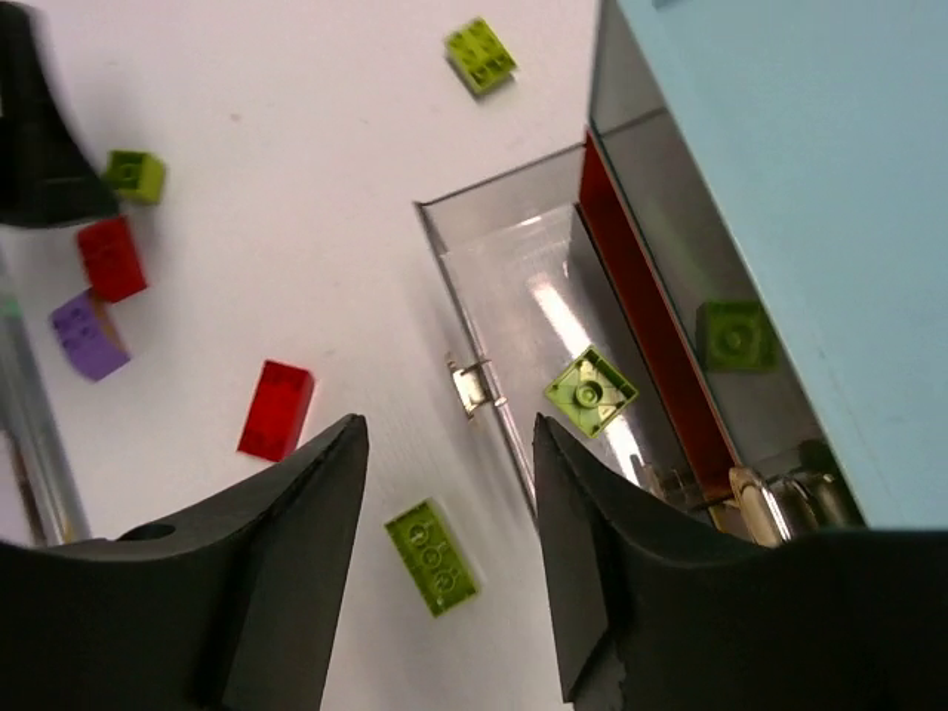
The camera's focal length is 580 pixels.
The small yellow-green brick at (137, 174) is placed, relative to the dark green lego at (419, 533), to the left in this shot.
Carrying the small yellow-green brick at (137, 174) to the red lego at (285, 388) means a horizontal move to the right in the frame.
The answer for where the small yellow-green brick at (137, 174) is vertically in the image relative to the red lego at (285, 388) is up.
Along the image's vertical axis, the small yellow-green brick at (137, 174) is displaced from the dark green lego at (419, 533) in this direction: up.
